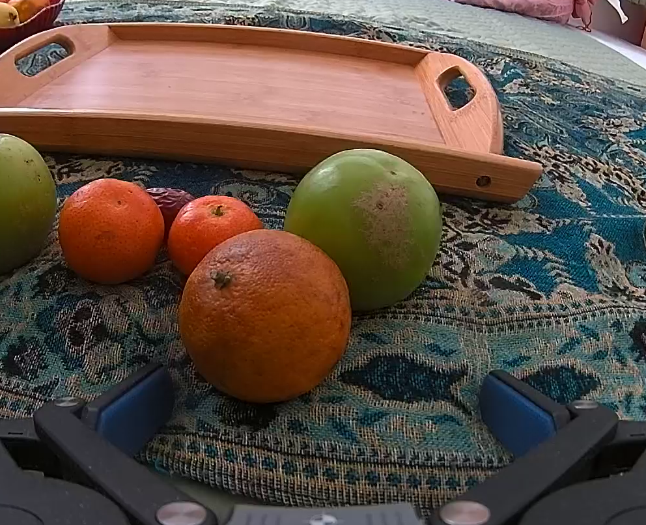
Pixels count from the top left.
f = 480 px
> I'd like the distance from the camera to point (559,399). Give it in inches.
about 5.8 in
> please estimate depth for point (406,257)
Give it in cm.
about 15.9 cm
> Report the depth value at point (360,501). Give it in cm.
about 11.6 cm
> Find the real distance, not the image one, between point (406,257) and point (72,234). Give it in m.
about 0.119 m
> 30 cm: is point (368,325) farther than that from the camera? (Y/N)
N
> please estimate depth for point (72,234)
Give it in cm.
about 16.1 cm
